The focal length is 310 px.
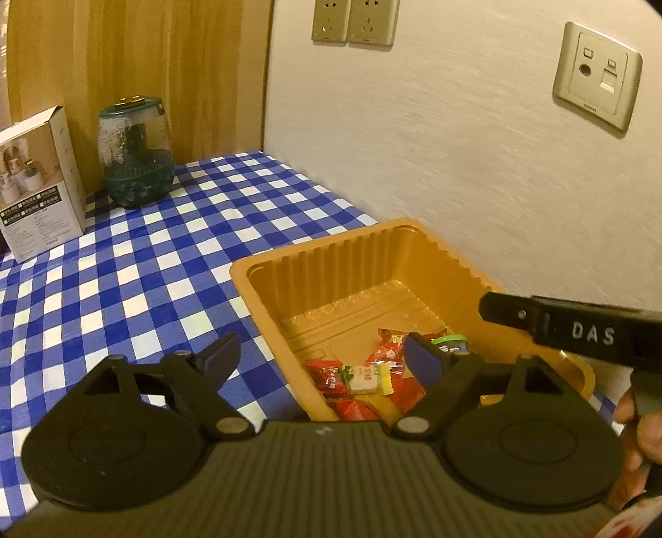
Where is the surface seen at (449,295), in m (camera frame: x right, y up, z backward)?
(0.132, -0.036, -0.301)

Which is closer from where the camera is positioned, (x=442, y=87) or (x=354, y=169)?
(x=442, y=87)

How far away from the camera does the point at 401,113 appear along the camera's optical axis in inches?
14.15

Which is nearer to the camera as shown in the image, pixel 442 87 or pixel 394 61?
pixel 442 87

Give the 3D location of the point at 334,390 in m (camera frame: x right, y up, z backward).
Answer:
(0.009, -0.098, -0.219)

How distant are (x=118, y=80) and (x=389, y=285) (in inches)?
21.21

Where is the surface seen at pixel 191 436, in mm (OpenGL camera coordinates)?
(-27, -37, -53)

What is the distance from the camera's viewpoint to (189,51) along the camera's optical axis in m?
0.423

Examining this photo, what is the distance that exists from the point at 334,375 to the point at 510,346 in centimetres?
16.9

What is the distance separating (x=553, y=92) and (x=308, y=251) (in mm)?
292

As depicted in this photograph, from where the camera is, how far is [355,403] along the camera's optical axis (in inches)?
7.53

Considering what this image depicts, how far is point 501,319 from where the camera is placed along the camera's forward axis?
15.1cm

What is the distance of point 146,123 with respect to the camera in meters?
0.364

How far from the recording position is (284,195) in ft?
1.605

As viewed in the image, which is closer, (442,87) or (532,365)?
(532,365)

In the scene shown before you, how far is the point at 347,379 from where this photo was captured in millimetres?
233

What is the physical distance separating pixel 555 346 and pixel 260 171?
1.766ft

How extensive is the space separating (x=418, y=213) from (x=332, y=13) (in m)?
0.341

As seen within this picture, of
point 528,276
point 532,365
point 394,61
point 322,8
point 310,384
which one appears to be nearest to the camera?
point 532,365

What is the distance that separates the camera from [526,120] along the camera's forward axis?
239mm

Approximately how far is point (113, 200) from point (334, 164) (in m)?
0.387

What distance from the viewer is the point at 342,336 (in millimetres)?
285

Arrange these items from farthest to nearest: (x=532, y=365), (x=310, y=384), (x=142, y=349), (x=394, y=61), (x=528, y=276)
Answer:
(x=394, y=61) → (x=528, y=276) → (x=142, y=349) → (x=310, y=384) → (x=532, y=365)
